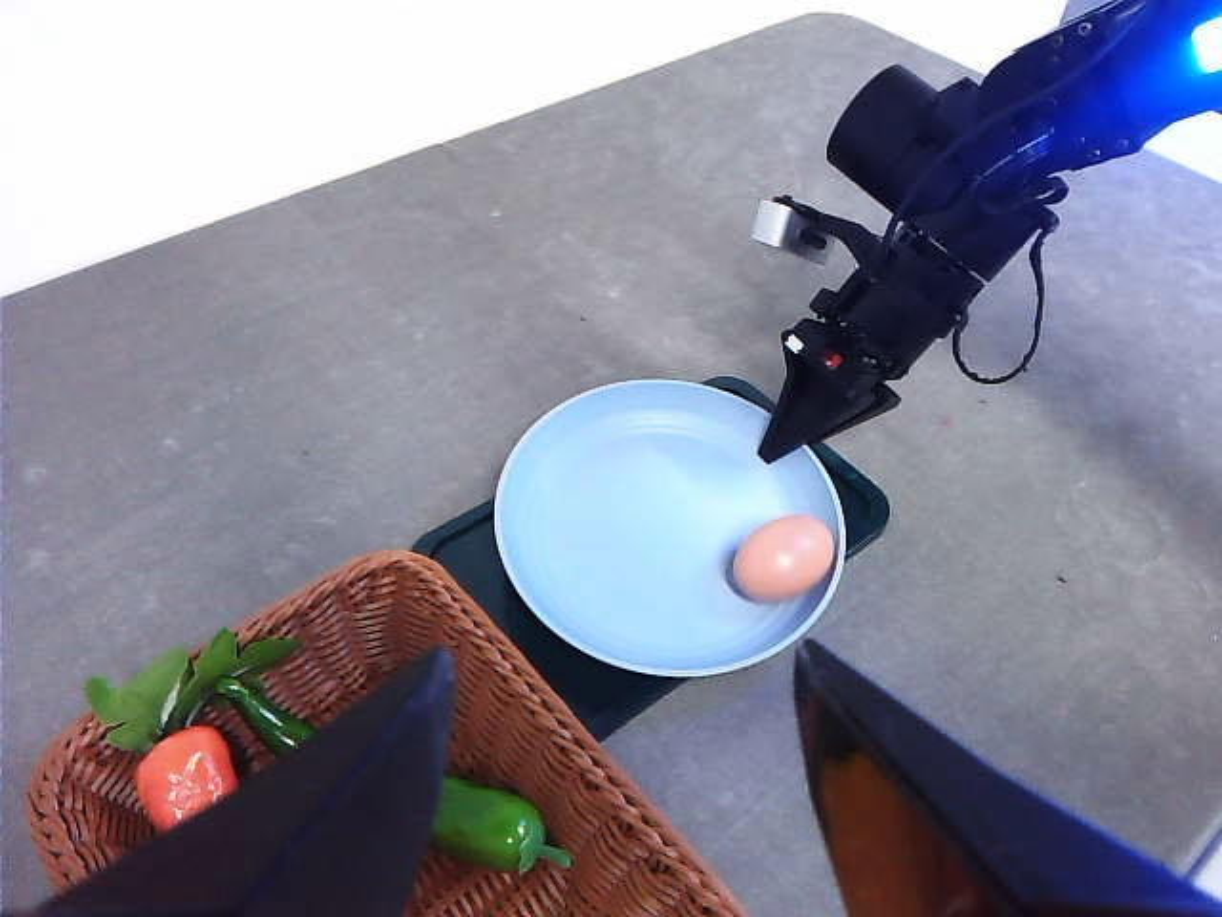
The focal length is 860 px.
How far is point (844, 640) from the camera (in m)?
0.497
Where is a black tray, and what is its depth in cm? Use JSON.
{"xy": [604, 696], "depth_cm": 46.5}
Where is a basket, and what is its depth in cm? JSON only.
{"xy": [388, 606], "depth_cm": 45.1}
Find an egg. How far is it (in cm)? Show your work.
Position in the image: (787, 554)
Endpoints: (736, 582), (832, 534)
Size in pixels = sqrt((832 - 736)^2 + (582 - 534)^2) = 107 px
Physical size: about 6.3 cm
Depth = focal length * physical size / size in pixels = 860 * 6.3 / 107 = 50.6 cm
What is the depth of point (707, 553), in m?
0.528
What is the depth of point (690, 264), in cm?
73.7
